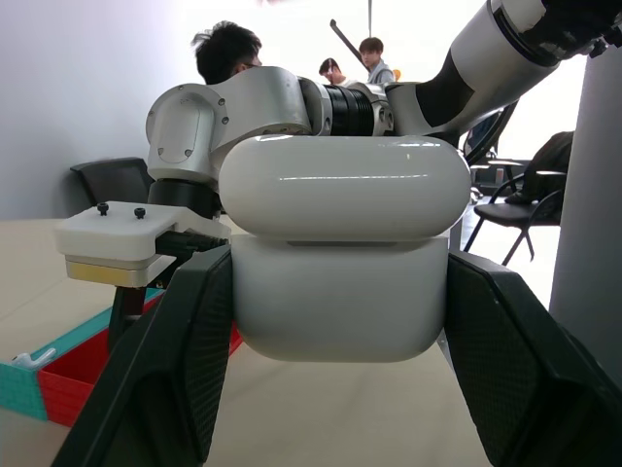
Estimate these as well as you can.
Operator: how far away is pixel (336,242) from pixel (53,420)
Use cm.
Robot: 24.5 cm
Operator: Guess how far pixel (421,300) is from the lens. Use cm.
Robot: 8.4 cm
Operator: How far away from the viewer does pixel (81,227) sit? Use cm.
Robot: 18.1 cm
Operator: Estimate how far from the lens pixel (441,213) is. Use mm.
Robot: 78 mm
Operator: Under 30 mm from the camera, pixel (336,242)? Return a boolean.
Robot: false
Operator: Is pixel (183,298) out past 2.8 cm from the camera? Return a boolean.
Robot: true
